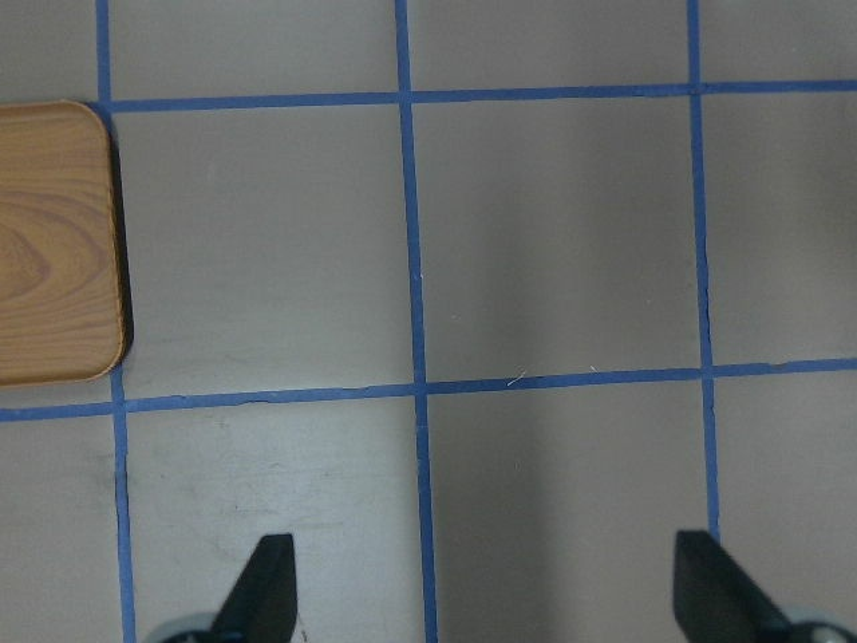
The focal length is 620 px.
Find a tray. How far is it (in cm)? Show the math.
Position in the image: (54, 241)
Opposite edges: (66, 101), (66, 381)
Size in pixels = 381 - 101 = 280 px
Physical size ≈ 22.3 cm
Distance = focal length * physical size / size in pixels = 620 * 22.3 / 280 = 49.4 cm
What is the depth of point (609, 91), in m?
0.519
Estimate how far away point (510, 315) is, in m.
0.514
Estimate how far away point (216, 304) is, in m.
0.501
